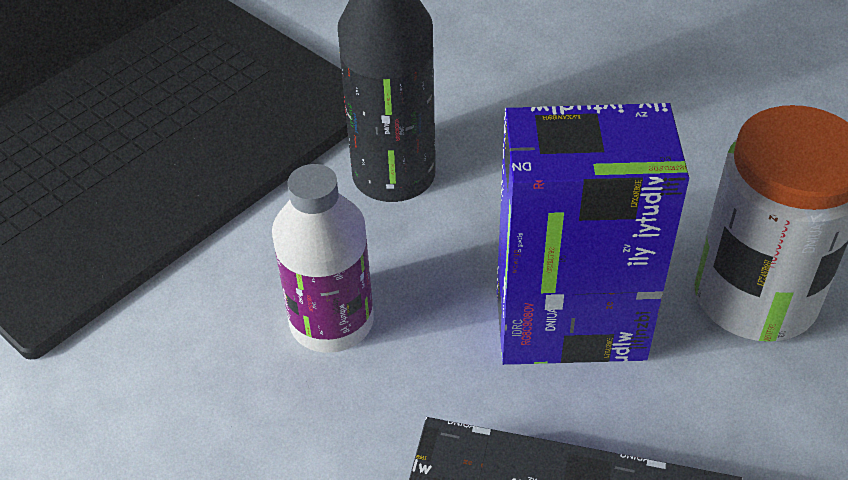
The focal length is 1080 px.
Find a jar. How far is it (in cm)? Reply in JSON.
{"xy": [776, 224], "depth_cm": 65.1}
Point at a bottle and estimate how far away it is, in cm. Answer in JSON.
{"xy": [323, 262], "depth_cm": 67.0}
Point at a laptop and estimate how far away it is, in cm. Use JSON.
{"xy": [138, 144], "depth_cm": 86.3}
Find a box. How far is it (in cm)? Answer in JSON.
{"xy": [586, 230], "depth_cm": 63.0}
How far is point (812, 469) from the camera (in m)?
0.674
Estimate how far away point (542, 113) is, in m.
0.635
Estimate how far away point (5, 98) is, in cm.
89.8
